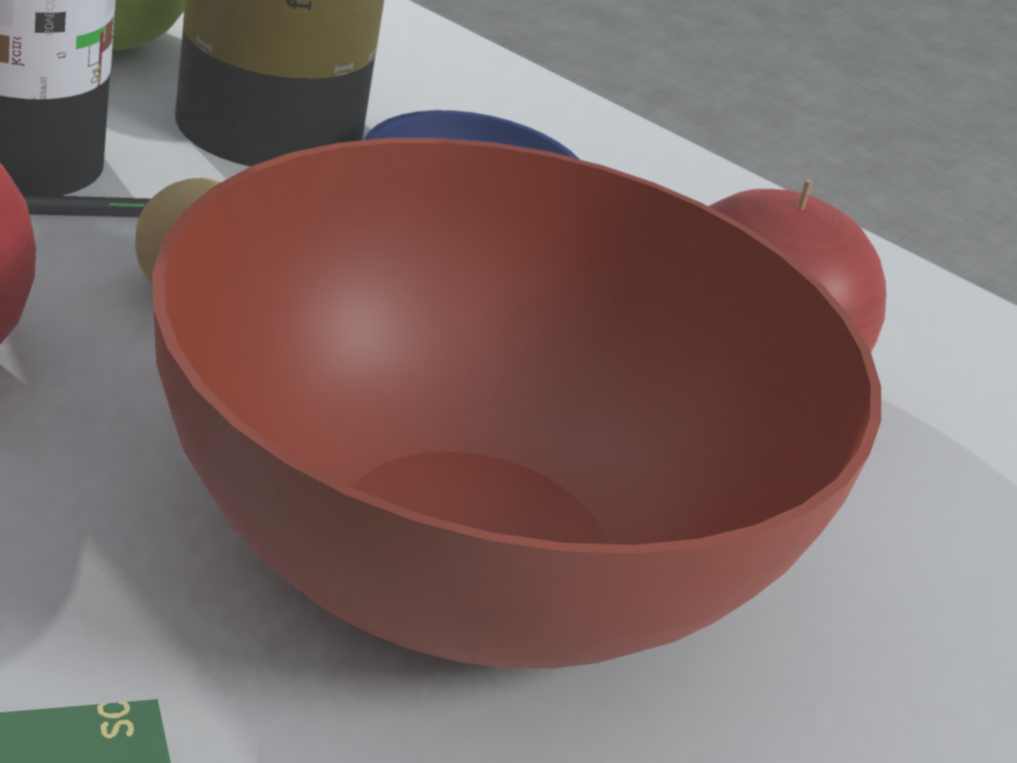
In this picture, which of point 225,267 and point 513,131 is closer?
point 225,267

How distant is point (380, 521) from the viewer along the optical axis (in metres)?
0.414

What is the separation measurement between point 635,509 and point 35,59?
10.25 inches

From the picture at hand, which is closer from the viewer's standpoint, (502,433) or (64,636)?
(64,636)

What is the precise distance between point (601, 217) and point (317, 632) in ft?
0.552

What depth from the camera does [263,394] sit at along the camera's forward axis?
0.540 m

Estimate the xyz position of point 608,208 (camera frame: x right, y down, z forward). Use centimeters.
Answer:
(3.2, -5.5, 57.6)

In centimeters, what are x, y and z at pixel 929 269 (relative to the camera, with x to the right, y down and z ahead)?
(17.1, -4.6, 73.7)

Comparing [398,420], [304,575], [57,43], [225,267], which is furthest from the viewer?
[57,43]

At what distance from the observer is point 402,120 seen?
71.4 centimetres

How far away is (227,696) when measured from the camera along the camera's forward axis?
0.469m

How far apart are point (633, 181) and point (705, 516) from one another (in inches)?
4.30

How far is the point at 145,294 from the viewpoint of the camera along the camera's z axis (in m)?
0.616

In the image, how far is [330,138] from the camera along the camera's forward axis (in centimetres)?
70.6

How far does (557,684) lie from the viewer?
1.625 feet

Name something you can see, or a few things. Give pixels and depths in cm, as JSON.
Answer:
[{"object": "bowl", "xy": [506, 395], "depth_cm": 58.2}]

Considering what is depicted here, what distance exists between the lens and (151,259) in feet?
1.948

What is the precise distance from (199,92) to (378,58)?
129 millimetres
